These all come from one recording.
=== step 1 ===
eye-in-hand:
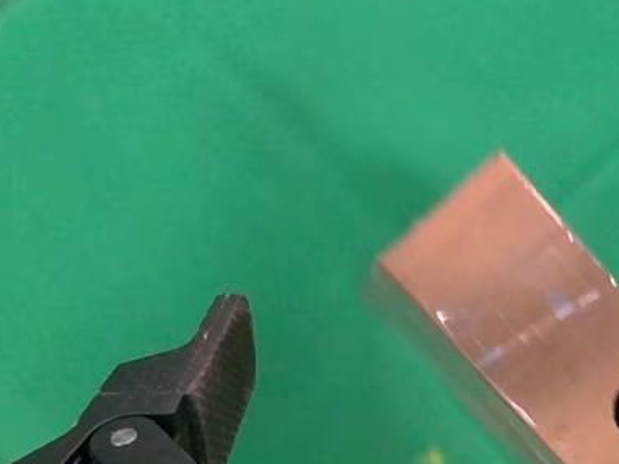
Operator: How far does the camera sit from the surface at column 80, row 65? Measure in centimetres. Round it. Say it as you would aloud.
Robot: forty-three centimetres
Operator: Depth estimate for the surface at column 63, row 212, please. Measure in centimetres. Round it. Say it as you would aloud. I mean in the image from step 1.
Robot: forty-three centimetres
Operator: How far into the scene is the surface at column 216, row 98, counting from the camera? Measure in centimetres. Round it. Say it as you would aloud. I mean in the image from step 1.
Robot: forty-four centimetres
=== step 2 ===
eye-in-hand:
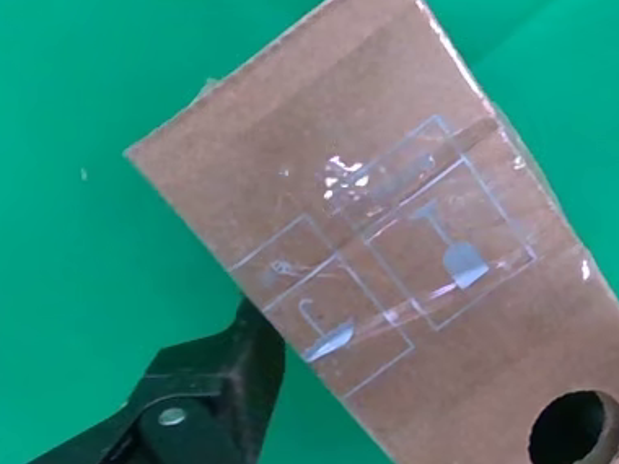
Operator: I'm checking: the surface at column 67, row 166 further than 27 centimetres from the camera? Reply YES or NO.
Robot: YES
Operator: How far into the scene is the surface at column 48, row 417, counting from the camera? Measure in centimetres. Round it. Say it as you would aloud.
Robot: thirty-eight centimetres
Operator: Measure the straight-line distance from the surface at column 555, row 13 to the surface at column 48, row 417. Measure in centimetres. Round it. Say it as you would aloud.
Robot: thirty-three centimetres
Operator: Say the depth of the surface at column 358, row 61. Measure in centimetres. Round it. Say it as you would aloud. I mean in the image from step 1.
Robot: forty-four centimetres
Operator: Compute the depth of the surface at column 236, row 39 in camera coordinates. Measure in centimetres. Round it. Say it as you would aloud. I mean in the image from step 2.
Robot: thirty-four centimetres
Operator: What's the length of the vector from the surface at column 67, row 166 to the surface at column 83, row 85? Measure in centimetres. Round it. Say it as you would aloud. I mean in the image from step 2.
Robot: four centimetres
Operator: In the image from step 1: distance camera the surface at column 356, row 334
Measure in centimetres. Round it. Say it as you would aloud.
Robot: forty-four centimetres
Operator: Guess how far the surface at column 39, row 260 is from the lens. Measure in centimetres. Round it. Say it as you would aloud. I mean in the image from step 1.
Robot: forty-three centimetres
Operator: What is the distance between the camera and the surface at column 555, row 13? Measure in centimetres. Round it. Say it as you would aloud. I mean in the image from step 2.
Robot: thirty-four centimetres
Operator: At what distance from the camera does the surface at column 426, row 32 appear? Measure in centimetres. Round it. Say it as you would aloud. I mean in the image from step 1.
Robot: forty-four centimetres
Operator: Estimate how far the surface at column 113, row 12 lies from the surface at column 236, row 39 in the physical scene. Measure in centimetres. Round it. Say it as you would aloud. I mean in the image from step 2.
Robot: five centimetres
